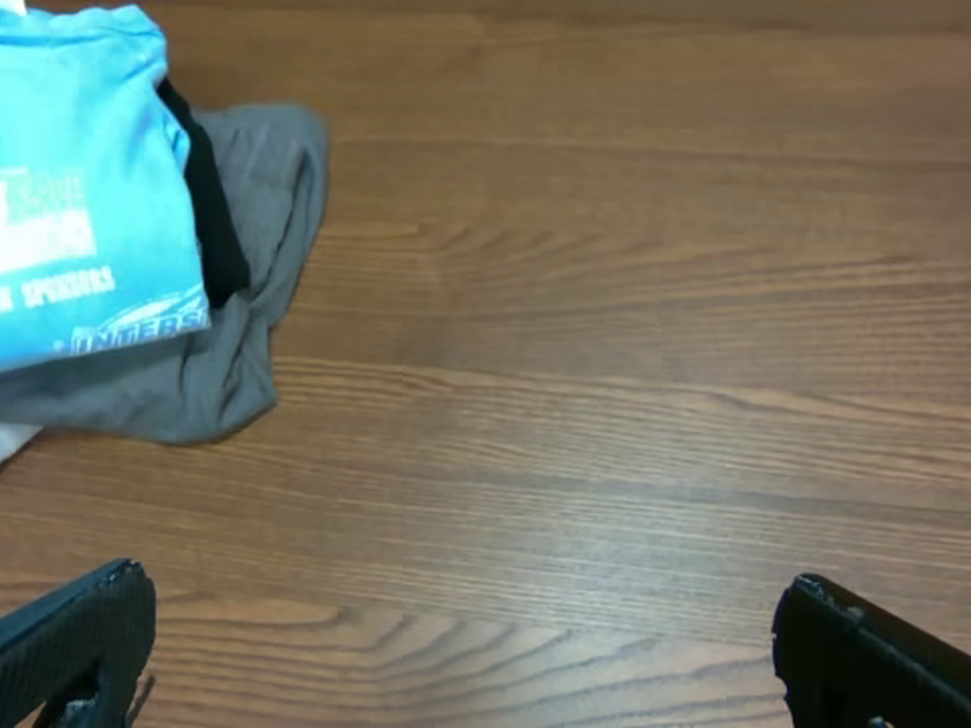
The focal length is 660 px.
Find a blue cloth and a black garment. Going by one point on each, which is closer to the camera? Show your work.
Blue cloth: at (19, 140), depth: about 35.8 cm
Black garment: at (227, 274), depth: about 42.1 cm
Compare the depths: 35.8 < 42.1
Closer: blue cloth
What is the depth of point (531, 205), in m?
0.516
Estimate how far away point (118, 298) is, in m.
0.365
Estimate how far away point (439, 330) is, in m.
0.469
